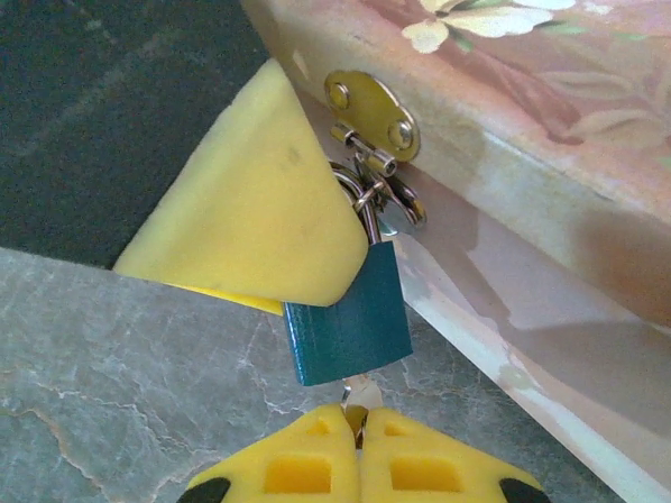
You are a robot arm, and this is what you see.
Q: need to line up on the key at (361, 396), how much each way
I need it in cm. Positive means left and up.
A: (+0.1, +0.6)
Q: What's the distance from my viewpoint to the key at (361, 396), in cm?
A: 9.4
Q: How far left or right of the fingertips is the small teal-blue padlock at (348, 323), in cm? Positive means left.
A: +0.3
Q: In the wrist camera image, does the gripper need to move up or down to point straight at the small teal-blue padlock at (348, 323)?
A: up
